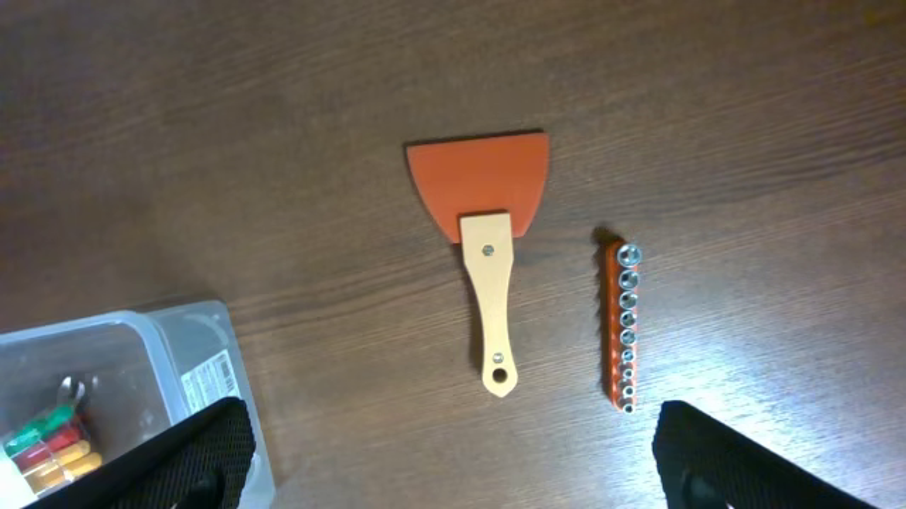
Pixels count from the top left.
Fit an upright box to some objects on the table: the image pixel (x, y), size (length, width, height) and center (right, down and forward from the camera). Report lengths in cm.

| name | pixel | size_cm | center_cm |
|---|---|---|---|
| orange socket set | [620, 279] | [12.0, 2.3, 2.0] | [11.7, 5.1, 32.4] |
| orange scraper | [483, 194] | [17.9, 9.5, 1.7] | [2.8, 0.7, 32.5] |

